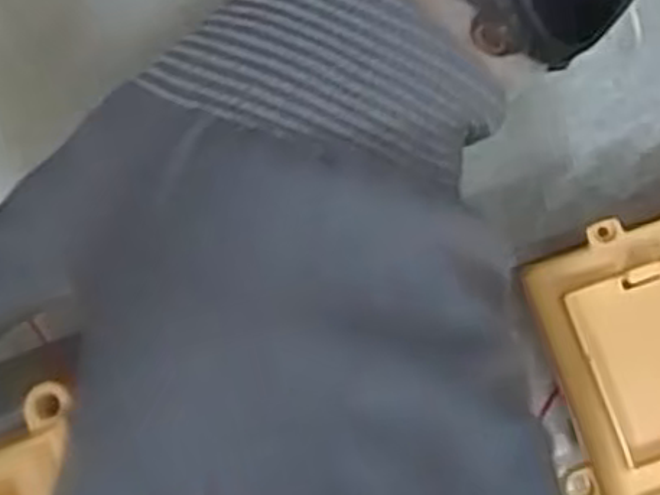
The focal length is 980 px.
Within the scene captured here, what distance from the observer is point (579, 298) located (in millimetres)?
216

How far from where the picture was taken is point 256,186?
164mm

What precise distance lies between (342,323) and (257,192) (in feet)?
0.084

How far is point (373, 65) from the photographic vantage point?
7.06 inches

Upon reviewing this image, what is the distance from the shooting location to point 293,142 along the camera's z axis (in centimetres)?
17.0

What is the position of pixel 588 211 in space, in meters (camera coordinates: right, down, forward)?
(0.067, -0.009, 0.250)

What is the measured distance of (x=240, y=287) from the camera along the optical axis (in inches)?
6.27

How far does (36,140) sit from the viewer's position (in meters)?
0.268

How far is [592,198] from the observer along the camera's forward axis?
25.0 centimetres

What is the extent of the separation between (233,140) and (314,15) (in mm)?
31

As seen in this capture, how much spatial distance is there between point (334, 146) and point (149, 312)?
0.137ft

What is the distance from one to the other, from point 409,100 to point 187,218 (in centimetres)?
4.8

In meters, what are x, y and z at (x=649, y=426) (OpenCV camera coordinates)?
(0.069, 0.039, 0.211)

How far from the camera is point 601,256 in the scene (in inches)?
8.59

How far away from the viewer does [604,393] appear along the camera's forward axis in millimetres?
211

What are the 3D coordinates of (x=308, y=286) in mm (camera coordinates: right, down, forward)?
(-3, 6, 161)
